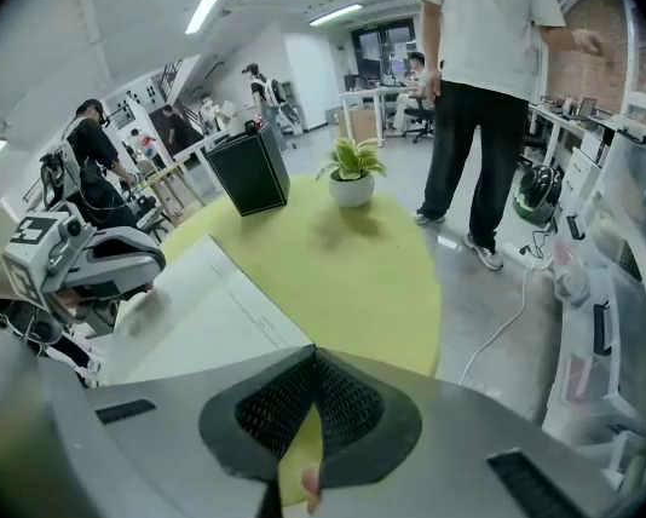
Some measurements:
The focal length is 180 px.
Let me check the distance from point <294, 209> to the notebook at pixel <212, 308>.
Answer: ~18.2 cm
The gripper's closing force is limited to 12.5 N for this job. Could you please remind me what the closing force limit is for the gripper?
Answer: 12.5 N
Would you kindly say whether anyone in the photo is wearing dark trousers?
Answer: Yes, someone is.
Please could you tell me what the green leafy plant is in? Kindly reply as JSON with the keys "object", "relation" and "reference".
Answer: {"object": "green leafy plant", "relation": "in", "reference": "white pot"}
distance from camera to point <294, 209>?
Answer: ~27.8 cm
From the viewpoint of this shot, is point <385, 271> under 10 cm away?
Answer: no
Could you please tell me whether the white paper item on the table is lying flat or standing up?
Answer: The white paper item is lying flat on the table.
